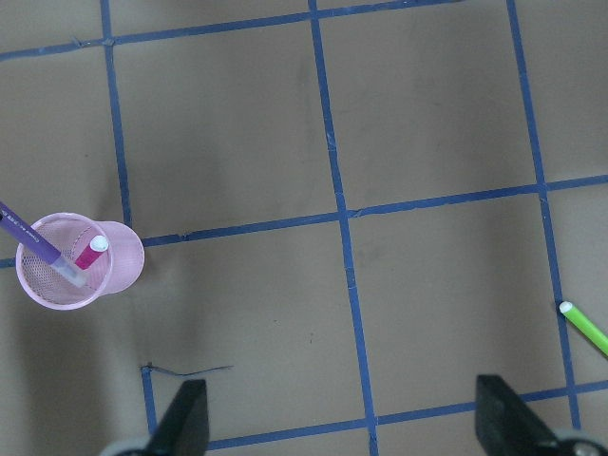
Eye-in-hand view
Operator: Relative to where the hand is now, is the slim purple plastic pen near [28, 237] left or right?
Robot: I'd say left.
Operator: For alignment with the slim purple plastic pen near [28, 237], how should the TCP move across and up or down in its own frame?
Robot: You'd move 23.1 cm left and 2.9 cm up.
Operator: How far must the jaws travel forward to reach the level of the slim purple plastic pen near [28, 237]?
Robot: Around 19.1 cm forward.
